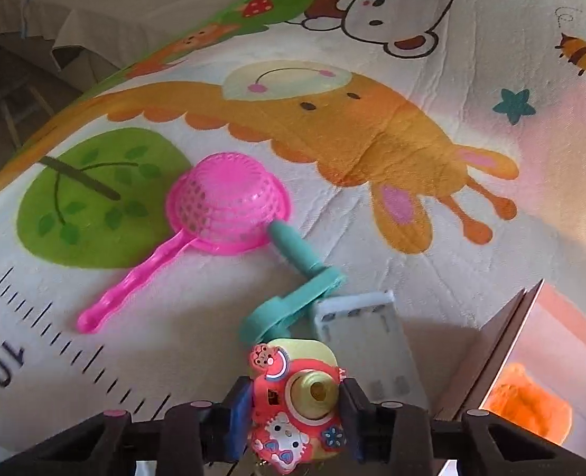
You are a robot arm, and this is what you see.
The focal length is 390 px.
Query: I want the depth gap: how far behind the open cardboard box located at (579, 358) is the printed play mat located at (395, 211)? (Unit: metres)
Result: 0.104 m
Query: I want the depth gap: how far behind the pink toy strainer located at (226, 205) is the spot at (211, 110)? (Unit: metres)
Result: 0.096 m
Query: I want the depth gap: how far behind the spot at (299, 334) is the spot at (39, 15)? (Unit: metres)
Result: 0.708 m
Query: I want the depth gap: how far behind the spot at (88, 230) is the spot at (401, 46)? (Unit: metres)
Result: 0.206 m
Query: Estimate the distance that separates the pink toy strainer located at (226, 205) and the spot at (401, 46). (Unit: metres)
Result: 0.367 m
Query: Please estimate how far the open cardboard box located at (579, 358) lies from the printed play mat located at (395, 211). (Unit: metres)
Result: 0.158 m
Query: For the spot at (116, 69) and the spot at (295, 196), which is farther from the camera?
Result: The spot at (116, 69)
